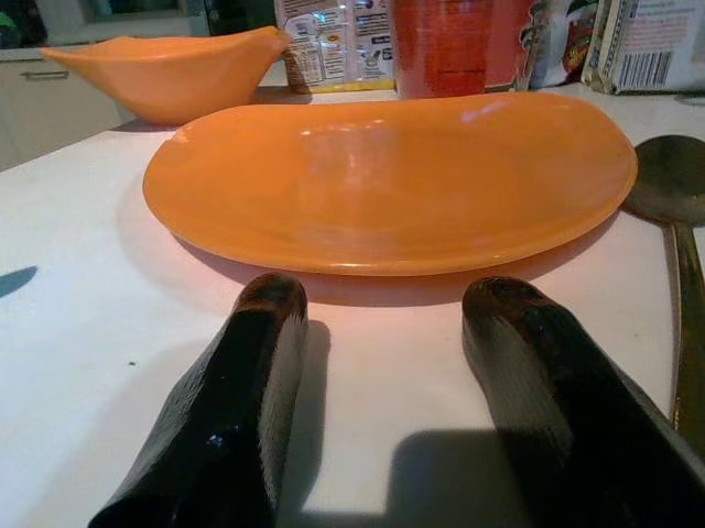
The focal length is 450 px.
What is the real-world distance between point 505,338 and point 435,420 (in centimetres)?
2.2

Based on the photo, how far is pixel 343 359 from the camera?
4.23 inches

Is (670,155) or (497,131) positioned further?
(497,131)

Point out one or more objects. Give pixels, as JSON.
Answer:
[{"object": "plate", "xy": [386, 176]}]

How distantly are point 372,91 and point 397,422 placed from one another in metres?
0.395

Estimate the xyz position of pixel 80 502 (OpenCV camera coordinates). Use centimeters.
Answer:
(-4.8, 4.3, 8.0)

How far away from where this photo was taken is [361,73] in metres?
0.431

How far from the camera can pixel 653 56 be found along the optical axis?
32.2cm

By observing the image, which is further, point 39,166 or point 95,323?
point 39,166

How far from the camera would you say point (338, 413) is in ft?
0.306

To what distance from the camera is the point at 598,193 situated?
0.153m

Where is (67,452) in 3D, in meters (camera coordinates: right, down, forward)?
(-0.057, 0.039, 0.089)

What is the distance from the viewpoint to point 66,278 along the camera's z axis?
0.151 meters

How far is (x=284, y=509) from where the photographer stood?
7.8 cm

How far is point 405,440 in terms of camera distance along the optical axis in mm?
86

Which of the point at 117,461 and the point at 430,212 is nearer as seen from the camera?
the point at 117,461
